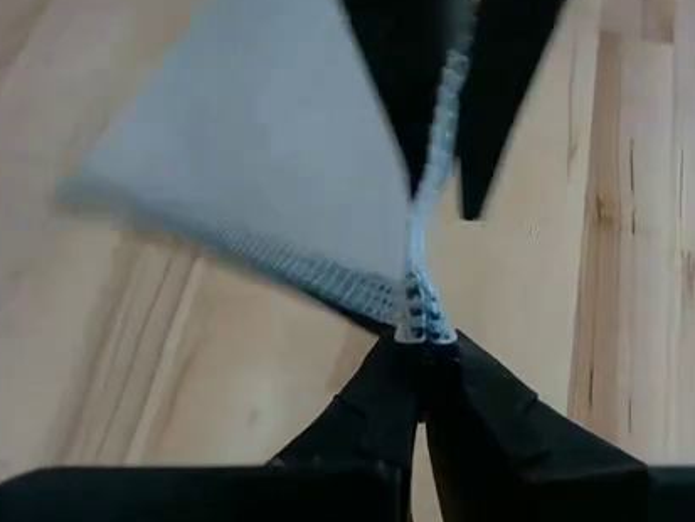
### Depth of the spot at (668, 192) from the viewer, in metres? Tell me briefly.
Approximately 0.293 m.

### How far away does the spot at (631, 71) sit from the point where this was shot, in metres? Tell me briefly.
That's 0.321 m.

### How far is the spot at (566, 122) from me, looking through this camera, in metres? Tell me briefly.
Looks like 0.308 m.

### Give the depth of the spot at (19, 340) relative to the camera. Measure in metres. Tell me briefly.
The camera is 0.264 m from the spot at (19, 340).

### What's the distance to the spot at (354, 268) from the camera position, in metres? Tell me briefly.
0.277 m, roughly.

